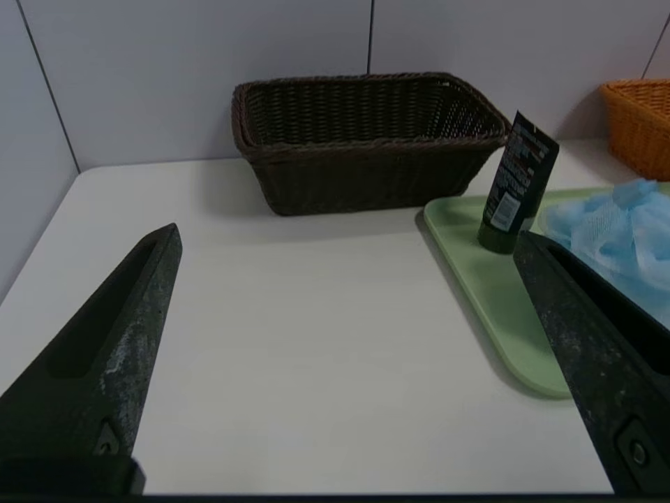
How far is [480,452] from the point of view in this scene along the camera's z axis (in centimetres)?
30.0

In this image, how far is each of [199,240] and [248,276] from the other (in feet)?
0.278

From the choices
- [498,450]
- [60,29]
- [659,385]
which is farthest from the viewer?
[60,29]

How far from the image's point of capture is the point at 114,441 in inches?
2.92

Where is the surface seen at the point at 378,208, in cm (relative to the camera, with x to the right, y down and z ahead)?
(5.0, -5.0, 52.9)

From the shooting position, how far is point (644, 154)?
59.9 cm

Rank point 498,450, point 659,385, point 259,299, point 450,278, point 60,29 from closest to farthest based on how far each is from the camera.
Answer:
point 659,385, point 498,450, point 259,299, point 450,278, point 60,29

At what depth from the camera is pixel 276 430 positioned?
1.010ft

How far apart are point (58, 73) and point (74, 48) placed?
0.038 m

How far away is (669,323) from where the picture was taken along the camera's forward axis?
1.040 ft

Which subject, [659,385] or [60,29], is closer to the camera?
[659,385]

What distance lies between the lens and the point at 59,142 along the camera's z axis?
56.0 cm

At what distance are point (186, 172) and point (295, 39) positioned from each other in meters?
0.222

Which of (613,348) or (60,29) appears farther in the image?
(60,29)

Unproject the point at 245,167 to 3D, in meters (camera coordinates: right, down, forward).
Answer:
(-0.123, -0.115, 0.612)

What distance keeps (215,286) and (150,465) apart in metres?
0.175

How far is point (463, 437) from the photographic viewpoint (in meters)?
0.309

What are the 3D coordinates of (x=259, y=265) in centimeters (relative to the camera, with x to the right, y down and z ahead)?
(-7.6, 1.4, 45.0)

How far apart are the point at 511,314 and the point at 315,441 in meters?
0.206

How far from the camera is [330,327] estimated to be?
385 mm

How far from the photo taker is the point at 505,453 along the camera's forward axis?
0.984ft

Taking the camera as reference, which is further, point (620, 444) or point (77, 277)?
point (77, 277)

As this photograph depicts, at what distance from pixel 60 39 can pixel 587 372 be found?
2.035 feet
